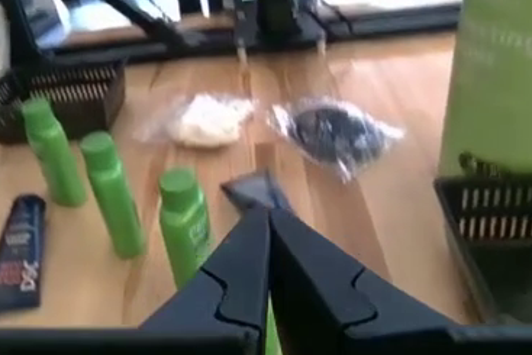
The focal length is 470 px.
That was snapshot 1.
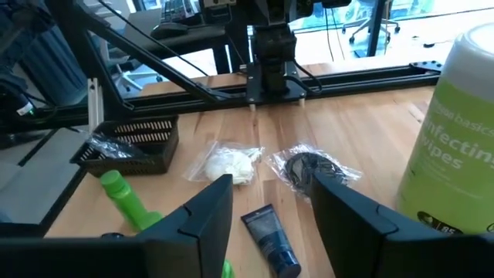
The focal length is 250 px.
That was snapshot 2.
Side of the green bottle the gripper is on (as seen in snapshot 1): right
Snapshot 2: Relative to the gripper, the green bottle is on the left.
